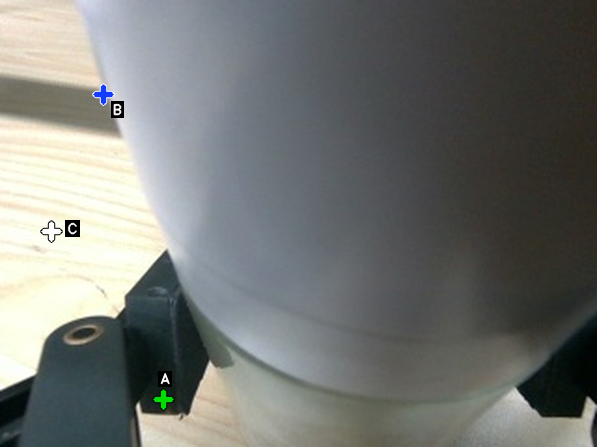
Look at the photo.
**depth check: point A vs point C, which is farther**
Point C is the more distant one.

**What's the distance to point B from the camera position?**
It's roughly 29.0 centimeters from the lens.

